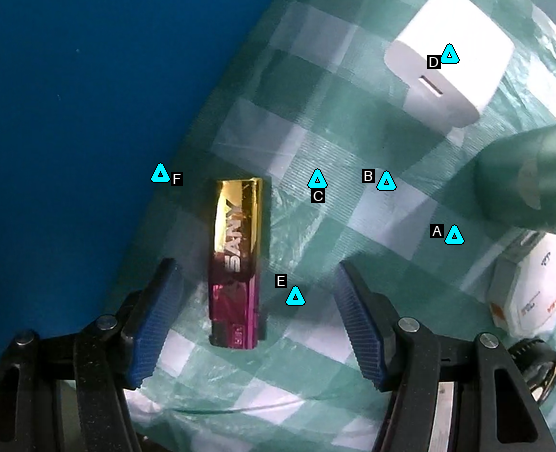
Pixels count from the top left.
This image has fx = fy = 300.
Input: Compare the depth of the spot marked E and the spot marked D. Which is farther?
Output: The spot marked E
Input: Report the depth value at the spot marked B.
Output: 4.9 inches
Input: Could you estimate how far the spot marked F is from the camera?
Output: 5.0 inches
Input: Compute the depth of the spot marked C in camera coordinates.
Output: 5.0 inches
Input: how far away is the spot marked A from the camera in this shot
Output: 4.9 inches
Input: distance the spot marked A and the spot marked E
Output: 3.2 inches
